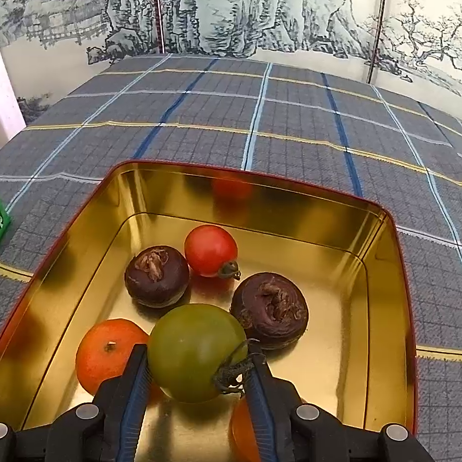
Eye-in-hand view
For a 2 centimeters opening, is the red cherry tomato at pixel (212, 249) narrow enough?
no
Find the real distance, not the image one, between the green tomato at pixel (192, 340) and the red cherry tomato at pixel (212, 249). [cm] Tell me briefly.
Somewhere around 7.8 centimeters.
Which sits further from the lens, the red cherry tomato at pixel (212, 249) or the green tomato at pixel (192, 340)? Tell me briefly.
That's the red cherry tomato.
